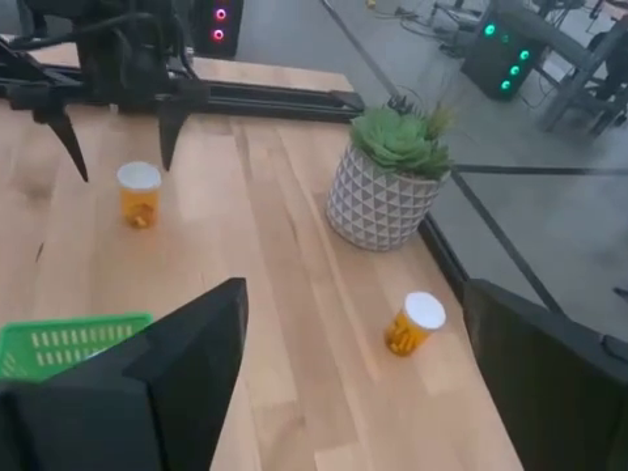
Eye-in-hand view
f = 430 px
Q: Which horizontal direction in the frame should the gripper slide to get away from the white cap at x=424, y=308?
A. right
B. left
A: B. left
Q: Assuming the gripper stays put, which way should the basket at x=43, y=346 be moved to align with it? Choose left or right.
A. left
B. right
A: B. right
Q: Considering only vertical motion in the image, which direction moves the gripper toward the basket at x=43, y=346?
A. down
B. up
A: A. down
